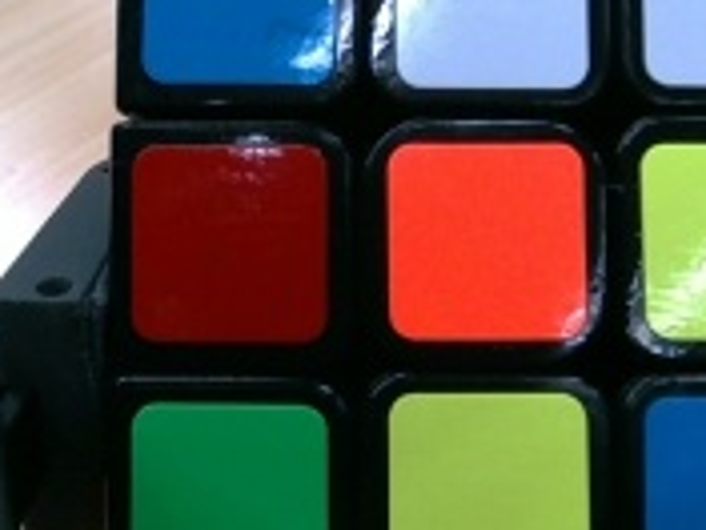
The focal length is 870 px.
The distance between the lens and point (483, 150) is 0.07 m.
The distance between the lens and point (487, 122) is 0.07 m.
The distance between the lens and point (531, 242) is 0.07 m.
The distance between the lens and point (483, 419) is 0.07 m.
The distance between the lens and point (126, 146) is 0.07 m.
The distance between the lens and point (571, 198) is 0.07 m.
